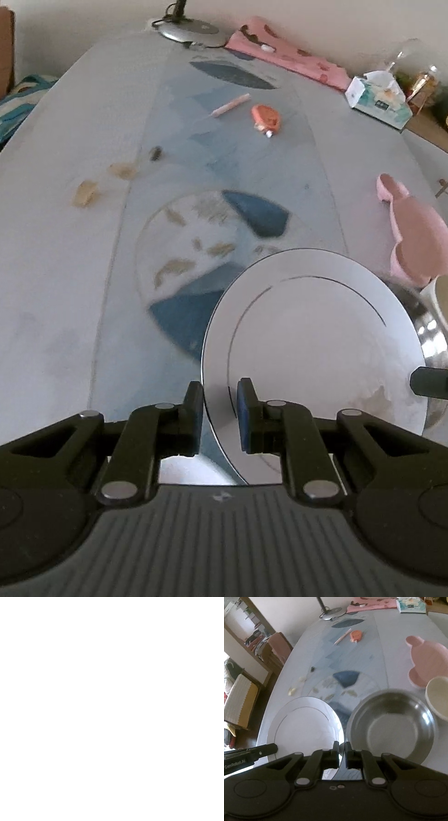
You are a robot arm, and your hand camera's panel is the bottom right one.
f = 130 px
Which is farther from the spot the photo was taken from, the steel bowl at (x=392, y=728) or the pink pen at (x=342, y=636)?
pink pen
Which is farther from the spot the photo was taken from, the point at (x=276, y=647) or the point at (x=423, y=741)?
point at (x=276, y=647)
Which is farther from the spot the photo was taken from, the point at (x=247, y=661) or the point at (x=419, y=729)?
point at (x=247, y=661)
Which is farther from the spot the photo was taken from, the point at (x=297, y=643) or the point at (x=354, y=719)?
point at (x=297, y=643)
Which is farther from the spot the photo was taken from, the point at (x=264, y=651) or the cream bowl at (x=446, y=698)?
point at (x=264, y=651)
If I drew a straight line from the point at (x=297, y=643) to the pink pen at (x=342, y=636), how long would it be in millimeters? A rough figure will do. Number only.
326
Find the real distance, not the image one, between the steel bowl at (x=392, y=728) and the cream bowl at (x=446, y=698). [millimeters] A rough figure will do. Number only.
167
